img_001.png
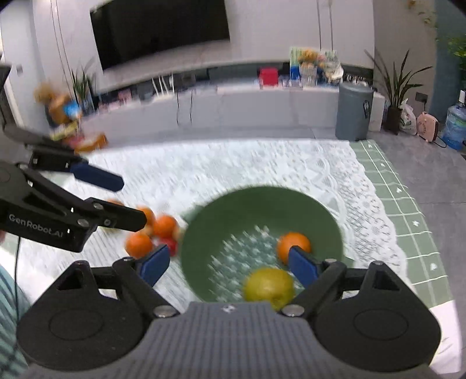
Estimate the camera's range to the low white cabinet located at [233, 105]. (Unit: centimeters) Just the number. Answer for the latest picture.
154.1
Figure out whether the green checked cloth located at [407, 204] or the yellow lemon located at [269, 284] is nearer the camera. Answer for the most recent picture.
yellow lemon
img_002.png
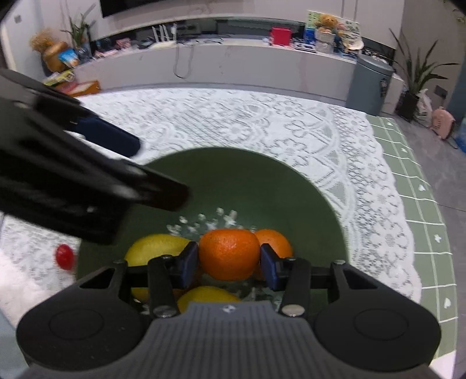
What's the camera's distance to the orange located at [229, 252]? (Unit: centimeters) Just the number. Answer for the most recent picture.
12.9
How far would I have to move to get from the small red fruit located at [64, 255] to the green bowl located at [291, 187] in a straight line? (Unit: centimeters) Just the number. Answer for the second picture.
25.3
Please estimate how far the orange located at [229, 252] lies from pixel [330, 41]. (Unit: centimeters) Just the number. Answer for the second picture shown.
163.7
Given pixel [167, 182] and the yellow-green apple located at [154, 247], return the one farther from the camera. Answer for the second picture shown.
yellow-green apple located at [154, 247]
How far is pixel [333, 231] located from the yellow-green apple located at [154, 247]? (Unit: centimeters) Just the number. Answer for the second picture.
13.8
